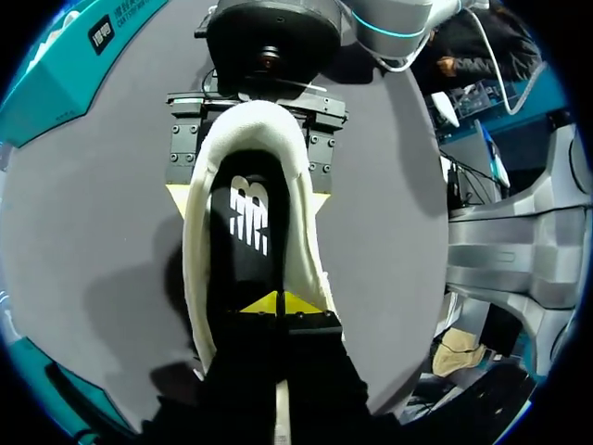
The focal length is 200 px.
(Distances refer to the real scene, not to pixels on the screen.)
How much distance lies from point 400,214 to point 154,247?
30.2cm

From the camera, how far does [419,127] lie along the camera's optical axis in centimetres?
28.0

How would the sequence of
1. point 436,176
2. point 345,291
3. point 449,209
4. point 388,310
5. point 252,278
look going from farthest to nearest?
point 449,209 → point 436,176 → point 388,310 → point 345,291 → point 252,278

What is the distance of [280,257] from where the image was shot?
0.506 ft

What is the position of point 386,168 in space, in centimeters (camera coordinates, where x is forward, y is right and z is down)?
(24.2, 13.4, -7.4)

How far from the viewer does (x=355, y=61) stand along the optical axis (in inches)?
9.76

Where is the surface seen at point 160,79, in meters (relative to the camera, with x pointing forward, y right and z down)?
(0.158, -0.165, -0.182)

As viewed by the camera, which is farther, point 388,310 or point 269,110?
point 388,310

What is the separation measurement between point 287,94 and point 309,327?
0.136m

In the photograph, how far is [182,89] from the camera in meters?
0.168

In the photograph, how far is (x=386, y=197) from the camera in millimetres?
238

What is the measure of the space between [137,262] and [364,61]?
46.2cm

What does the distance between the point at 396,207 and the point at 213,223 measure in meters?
0.229

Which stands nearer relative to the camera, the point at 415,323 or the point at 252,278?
the point at 252,278

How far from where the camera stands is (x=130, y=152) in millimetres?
149

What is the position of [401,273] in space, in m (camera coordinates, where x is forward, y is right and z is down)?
(0.241, 0.159, 0.073)

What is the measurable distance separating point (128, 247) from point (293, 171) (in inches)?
7.09

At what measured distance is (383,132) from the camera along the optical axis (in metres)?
0.246

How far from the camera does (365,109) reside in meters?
0.240

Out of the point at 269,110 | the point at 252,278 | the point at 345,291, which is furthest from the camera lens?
the point at 345,291

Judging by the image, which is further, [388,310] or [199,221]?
[388,310]

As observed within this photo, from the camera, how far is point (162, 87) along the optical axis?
15.9 centimetres

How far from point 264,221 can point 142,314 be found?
168 millimetres
